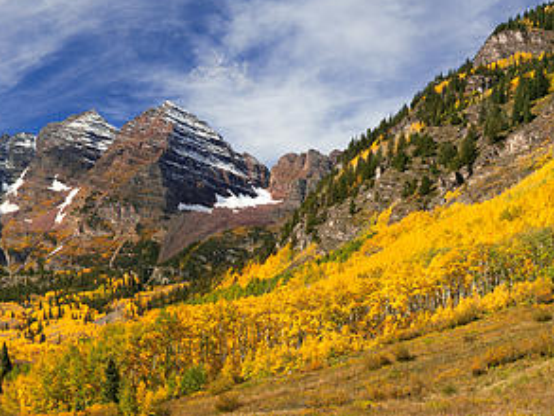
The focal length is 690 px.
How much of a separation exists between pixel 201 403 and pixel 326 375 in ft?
38.3

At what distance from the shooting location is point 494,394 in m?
37.5

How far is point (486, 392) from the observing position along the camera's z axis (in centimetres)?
3861

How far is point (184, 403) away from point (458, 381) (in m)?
35.4

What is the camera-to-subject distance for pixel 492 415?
2758 centimetres

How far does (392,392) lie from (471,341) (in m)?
14.0

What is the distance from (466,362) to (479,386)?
7.65 m

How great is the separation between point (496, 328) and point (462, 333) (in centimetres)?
443

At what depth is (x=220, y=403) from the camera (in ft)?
182

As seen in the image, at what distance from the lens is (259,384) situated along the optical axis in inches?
2790

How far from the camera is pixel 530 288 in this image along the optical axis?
81.8 meters

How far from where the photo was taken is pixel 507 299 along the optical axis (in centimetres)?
7976

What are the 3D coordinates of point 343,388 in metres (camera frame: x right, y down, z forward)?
(3.69, 12.50, 51.89)

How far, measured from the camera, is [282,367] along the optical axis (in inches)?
3299

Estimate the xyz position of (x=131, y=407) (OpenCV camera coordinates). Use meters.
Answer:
(-14.63, 19.61, 66.96)

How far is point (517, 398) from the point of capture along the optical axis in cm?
3409

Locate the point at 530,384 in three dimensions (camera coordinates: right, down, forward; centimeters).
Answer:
(1087, 821, 3771)

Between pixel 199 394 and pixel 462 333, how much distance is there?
3159 centimetres
